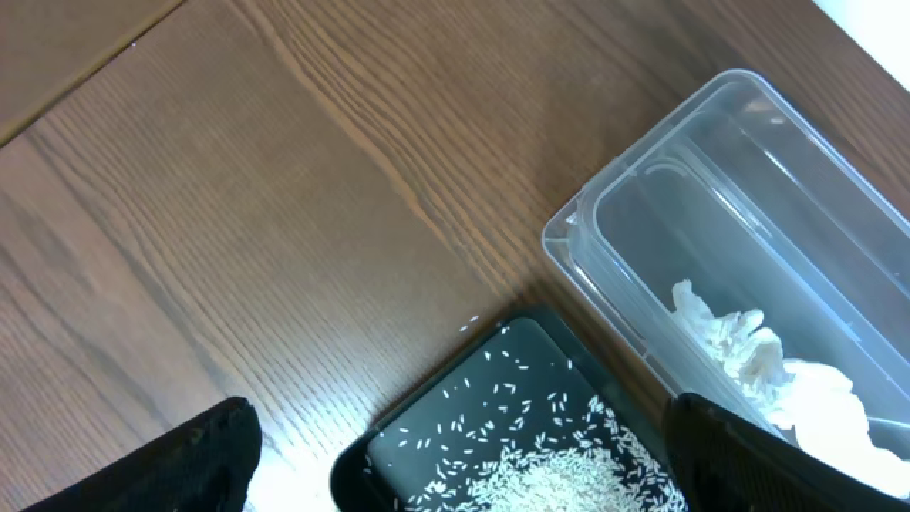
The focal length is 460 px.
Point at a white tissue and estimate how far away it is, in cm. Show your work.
Position in the image: (798, 390)
Opposite edges: (767, 419), (815, 363)
Apparent span = √((815 - 767)² + (419 - 363)²) = 74 px
Physical span ≈ 4.9 cm
Distance = focal length × physical span / apparent span = 460 × 4.9 / 74 = 30.5 cm
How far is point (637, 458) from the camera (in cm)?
33.1
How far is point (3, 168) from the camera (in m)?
0.37
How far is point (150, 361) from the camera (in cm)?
34.6
